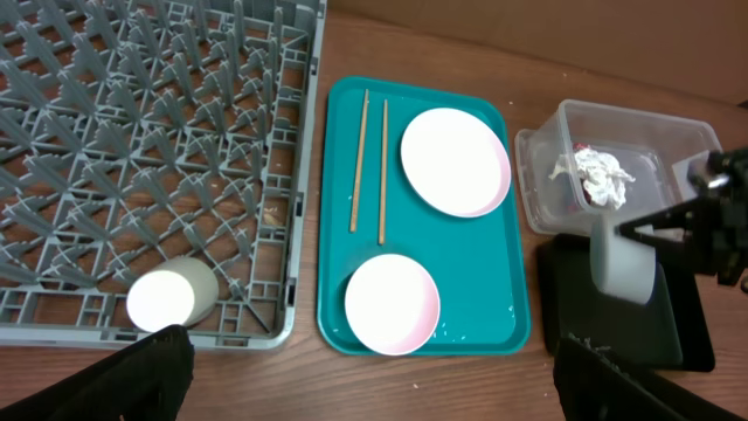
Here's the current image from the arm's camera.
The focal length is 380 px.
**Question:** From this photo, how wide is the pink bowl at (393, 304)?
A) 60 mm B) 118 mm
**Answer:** B) 118 mm

